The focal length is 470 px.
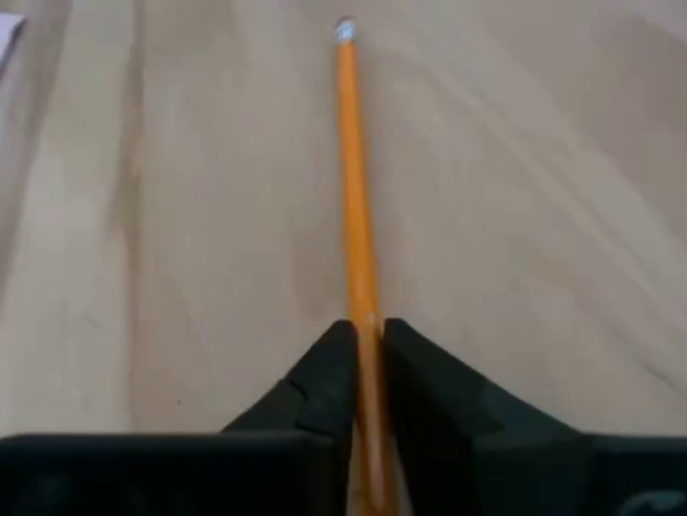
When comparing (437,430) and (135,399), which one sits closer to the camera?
(437,430)

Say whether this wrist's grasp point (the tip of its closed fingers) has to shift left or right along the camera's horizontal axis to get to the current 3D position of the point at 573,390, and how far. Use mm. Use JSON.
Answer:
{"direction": "right", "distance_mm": 38}

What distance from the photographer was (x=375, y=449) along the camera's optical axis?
85 millimetres

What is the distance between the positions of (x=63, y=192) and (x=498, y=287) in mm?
125

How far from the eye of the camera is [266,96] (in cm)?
14.6

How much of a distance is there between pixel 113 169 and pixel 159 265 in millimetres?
42

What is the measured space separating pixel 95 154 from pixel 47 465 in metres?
0.13

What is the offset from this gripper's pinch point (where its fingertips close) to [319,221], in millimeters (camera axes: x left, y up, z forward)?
(12, 28, 9)

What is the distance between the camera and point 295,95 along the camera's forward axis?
0.476 ft

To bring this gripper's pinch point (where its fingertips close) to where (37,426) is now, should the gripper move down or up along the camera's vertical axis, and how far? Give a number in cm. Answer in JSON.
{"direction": "down", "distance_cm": 1.8}

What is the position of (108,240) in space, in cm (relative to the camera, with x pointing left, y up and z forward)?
(6.4, 0.5, 12.3)

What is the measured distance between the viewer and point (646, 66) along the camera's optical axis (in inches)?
5.26

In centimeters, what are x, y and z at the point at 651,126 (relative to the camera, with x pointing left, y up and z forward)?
(-8.0, 3.4, 12.2)

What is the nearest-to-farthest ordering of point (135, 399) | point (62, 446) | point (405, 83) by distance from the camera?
1. point (62, 446)
2. point (135, 399)
3. point (405, 83)

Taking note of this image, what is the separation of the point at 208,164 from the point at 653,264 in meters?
0.12

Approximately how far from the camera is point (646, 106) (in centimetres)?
12.6

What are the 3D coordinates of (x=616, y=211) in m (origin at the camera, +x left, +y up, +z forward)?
(-0.063, 0.011, 0.110)

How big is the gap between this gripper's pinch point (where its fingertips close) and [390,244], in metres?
0.02

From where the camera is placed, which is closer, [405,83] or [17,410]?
[17,410]

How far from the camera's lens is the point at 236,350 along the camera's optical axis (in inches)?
4.01

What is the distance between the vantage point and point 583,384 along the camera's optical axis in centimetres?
9.1

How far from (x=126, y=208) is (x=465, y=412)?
0.350ft

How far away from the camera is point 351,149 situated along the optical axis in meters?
0.12

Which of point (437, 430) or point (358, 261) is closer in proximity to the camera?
point (437, 430)

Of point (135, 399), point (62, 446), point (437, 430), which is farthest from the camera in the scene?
point (135, 399)

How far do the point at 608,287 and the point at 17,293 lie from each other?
0.469 ft

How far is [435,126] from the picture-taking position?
0.13m
